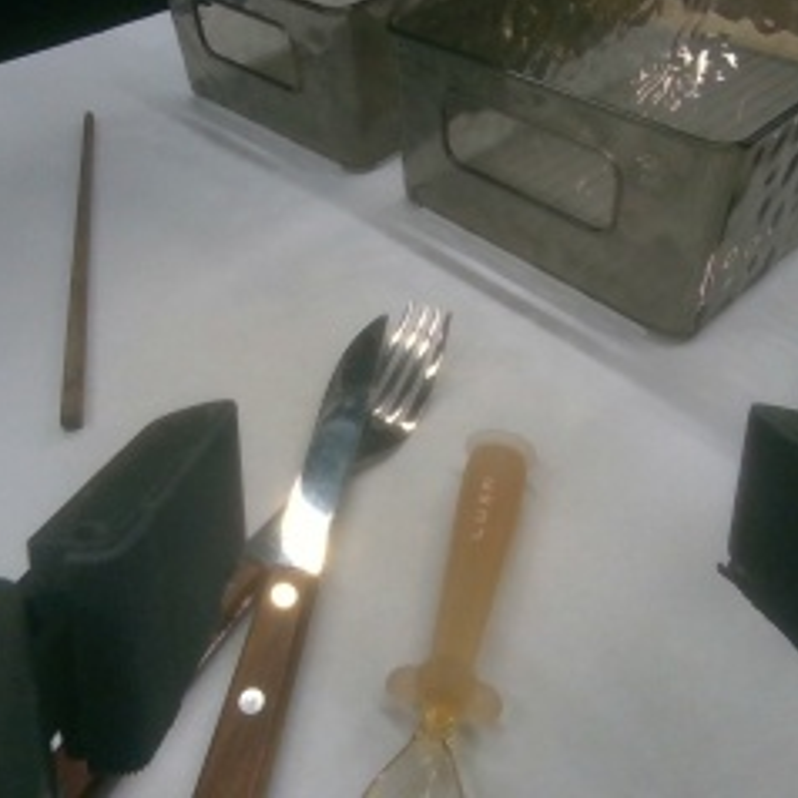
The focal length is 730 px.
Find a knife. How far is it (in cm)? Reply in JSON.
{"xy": [236, 766], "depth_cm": 16.2}
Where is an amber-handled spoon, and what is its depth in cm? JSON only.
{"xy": [440, 689], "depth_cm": 17.0}
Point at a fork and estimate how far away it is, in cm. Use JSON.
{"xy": [414, 347], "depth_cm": 25.7}
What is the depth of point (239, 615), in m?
0.194
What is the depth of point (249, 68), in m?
0.363
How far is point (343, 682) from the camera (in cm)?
18.4
